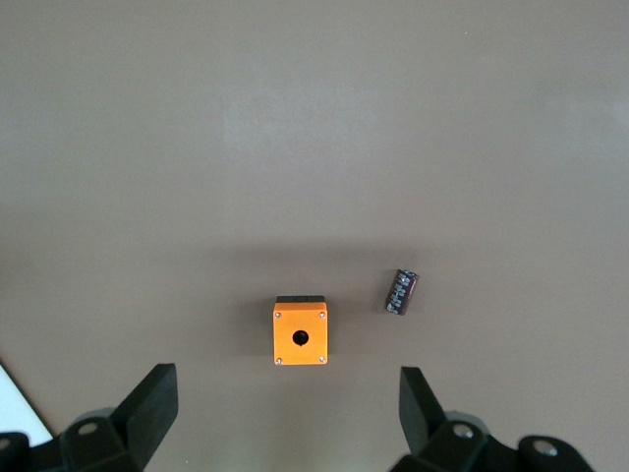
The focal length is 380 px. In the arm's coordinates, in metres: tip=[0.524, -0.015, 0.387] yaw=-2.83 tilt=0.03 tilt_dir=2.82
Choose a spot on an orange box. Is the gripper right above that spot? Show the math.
Orange box: pixel (300, 317)
Where the gripper would land: (300, 242)
Offset right in the image: about -0.002 m
Offset up in the image: about -0.091 m
Image right, in the arm's axes = (cos(yaw), sin(yaw)) = (cos(-2.83), sin(-2.83)) = (-0.952, -0.307)
Image up, in the arm's axes = (-sin(yaw), cos(yaw)) = (0.307, -0.952)
Move = offset right * image right + offset up * image up = -0.002 * (-0.952, -0.307) + (-0.091) * (0.307, -0.952) = (-0.026, 0.087) m
Goal = tip + move = (0.524, -0.015) + (-0.026, 0.087) = (0.498, 0.072) m
Distance to move = sqrt((-0.026)^2 + 0.087^2) = 0.091 m
Lined up (within 0.02 m)? 0.091 >= 0.02, so no
